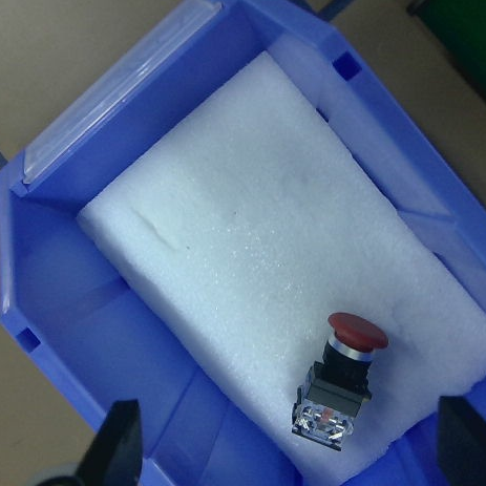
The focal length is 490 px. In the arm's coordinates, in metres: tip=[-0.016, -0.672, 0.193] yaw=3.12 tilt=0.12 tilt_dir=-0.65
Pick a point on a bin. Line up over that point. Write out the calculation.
Bin: at (292, 448)
Going straight down, the gripper lands at: (292, 311)
Offset right in the image ≈ -0.002 m
Offset up in the image ≈ -0.094 m
Image right, in the arm's axes = (cos(yaw), sin(yaw)) = (cos(3.12), sin(3.12)) = (-1.000, 0.022)
Image up, in the arm's axes = (-sin(yaw), cos(yaw)) = (-0.022, -1.000)
Move = offset right × image right + offset up × image up = -0.002 × (-1.000, 0.022) + (-0.094) × (-0.022, -1.000) = (0.004, 0.094) m
New position = tip + move = (-0.016, -0.672) + (0.004, 0.094) = (-0.012, -0.578) m
Distance to move = √(0.004² + 0.094²) = 0.094 m
Already lined up (within 0.02 m)? 0.094 ≥ 0.02, so no
